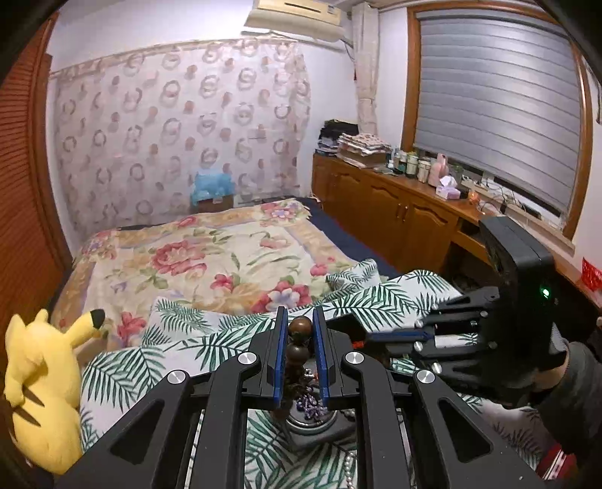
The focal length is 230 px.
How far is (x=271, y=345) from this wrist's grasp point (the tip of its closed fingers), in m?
0.041

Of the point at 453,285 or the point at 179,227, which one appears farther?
the point at 453,285

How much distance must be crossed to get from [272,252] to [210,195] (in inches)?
42.15

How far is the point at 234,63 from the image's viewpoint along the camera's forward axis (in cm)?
133.2

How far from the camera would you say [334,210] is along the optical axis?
2040 millimetres

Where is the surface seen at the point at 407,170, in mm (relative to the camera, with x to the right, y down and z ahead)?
(829, -665, 1573)

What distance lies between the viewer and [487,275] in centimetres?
118.0

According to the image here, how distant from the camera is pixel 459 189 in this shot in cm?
122.4

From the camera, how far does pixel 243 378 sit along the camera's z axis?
0.236 feet

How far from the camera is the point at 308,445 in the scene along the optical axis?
150mm

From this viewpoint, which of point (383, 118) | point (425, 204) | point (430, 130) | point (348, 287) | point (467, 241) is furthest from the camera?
point (383, 118)

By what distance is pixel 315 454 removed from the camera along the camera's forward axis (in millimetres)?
176

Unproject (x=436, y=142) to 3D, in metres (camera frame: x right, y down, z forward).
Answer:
(1.062, -0.884, 1.420)

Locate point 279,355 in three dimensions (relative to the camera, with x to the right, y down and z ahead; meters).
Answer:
(-0.008, 0.039, 0.084)

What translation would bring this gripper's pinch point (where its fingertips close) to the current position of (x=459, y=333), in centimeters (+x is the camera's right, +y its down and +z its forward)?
(14.5, 3.5, 3.5)

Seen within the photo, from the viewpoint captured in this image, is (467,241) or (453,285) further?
(453,285)

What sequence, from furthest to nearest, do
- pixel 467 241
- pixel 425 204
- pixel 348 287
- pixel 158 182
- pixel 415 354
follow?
pixel 158 182, pixel 425 204, pixel 467 241, pixel 348 287, pixel 415 354

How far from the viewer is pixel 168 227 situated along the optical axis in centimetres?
114.9

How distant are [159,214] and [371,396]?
2.088 metres

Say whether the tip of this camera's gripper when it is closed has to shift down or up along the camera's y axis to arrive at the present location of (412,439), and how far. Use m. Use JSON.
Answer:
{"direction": "down", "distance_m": 0.025}

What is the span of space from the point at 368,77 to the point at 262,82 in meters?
0.939

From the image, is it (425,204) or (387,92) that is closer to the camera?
(425,204)

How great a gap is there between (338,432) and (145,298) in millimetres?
796

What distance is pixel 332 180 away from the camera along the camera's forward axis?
1.964m

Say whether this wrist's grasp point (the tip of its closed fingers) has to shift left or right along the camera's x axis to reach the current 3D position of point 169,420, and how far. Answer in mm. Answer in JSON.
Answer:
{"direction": "left", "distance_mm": 37}

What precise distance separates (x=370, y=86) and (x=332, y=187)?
104.5 cm

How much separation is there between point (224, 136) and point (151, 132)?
0.623 meters
